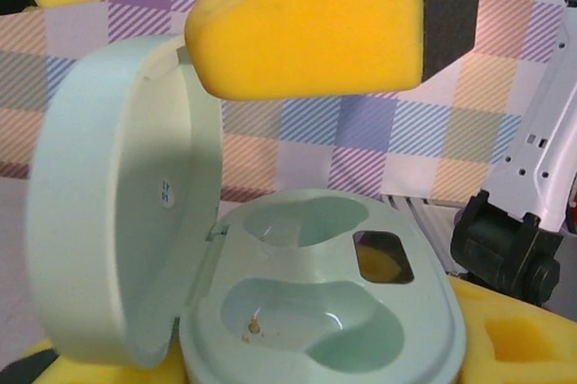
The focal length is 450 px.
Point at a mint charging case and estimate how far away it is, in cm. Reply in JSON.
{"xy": [319, 313], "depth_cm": 6.5}
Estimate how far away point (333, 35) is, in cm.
6.7
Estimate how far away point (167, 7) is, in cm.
63.8
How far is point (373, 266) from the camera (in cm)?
7.1
